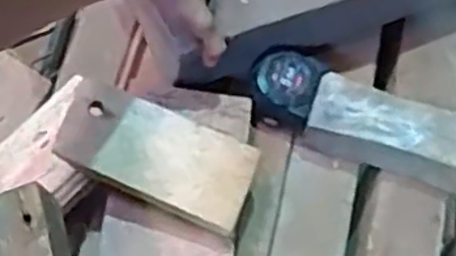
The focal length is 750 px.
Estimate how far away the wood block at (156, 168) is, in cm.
65.2
